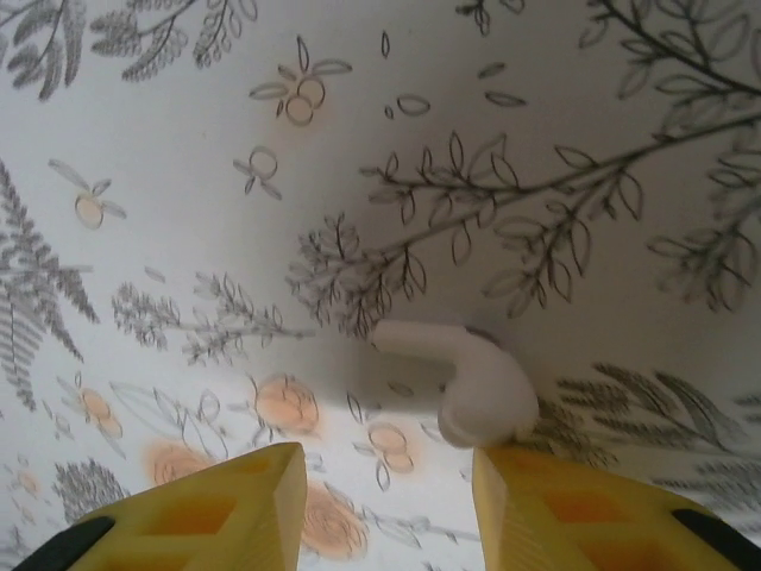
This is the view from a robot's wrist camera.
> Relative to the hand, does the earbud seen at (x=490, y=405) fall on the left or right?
right
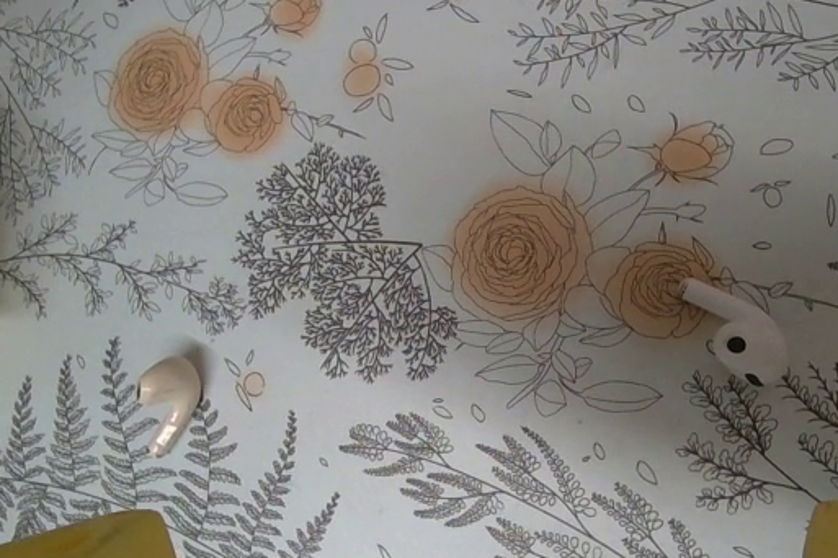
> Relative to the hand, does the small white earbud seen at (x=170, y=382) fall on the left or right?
left
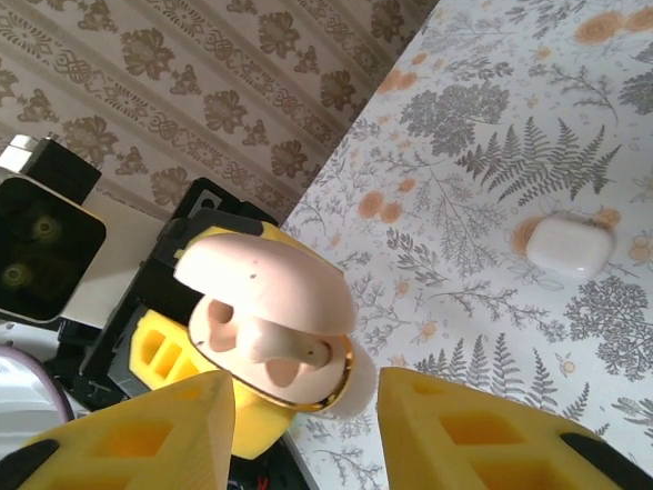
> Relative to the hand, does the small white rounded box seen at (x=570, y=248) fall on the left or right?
right
